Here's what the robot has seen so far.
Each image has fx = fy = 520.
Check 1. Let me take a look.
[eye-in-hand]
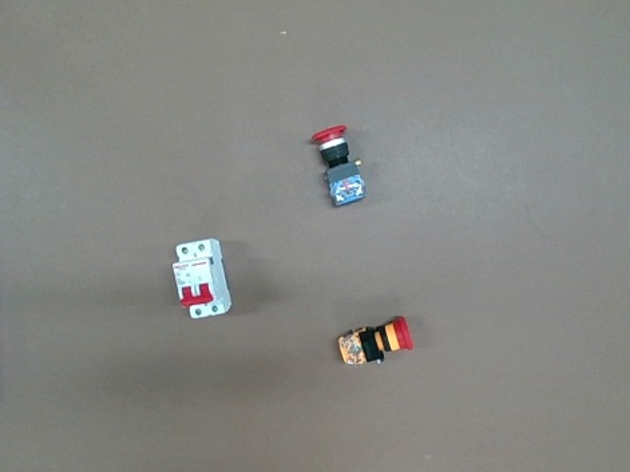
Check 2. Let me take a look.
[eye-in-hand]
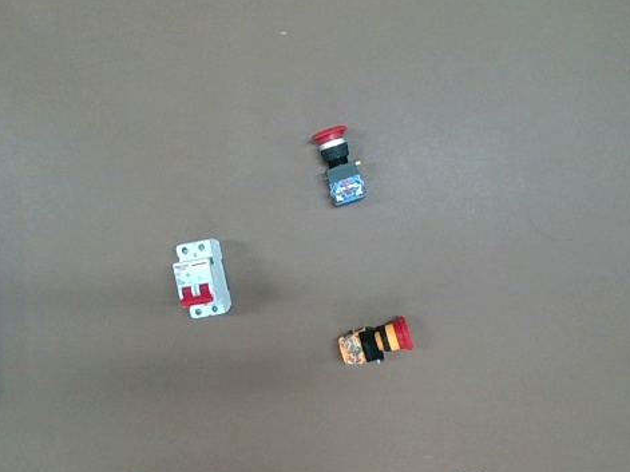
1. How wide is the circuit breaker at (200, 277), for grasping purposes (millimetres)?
54 mm
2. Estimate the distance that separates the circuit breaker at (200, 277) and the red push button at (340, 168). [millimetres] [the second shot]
178 mm
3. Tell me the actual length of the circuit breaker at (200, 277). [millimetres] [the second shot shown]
76 mm
